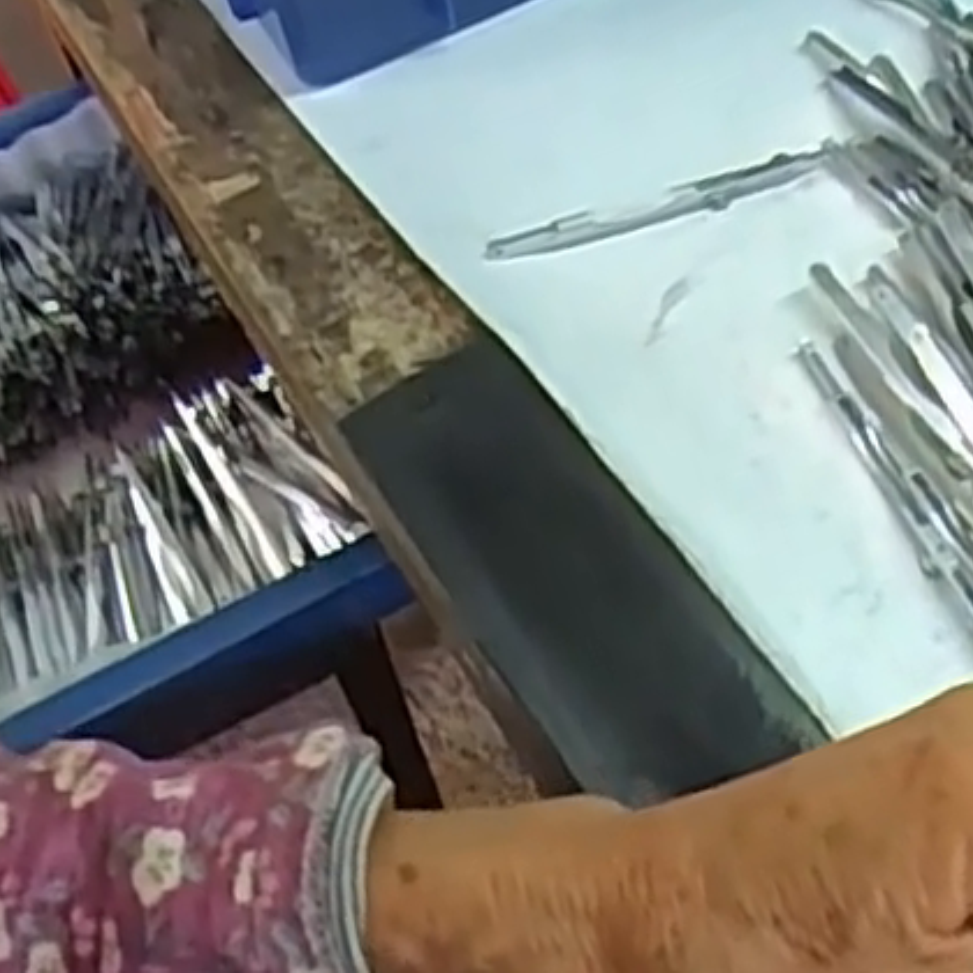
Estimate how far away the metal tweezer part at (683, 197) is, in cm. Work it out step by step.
Opposite edges: (486, 260), (834, 157)
Physical span ≈ 11.1 cm
Span in pixels = √((834 − 486)² + (260 − 157)²) = 363 px
Focal length ≈ 1470 px
Distance = focal length × physical span ÷ span in pixels = 1470 × 11.1 ÷ 363 = 45.0 cm
